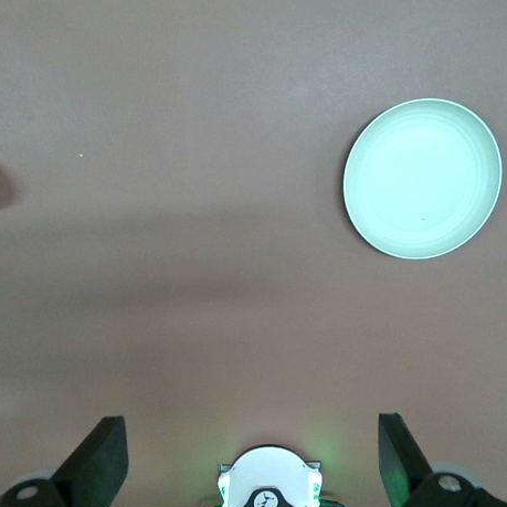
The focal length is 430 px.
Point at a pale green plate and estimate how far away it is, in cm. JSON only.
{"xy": [424, 165], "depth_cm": 61.6}
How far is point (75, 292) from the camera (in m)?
0.67
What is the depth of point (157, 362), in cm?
71.0
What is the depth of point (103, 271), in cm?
66.4
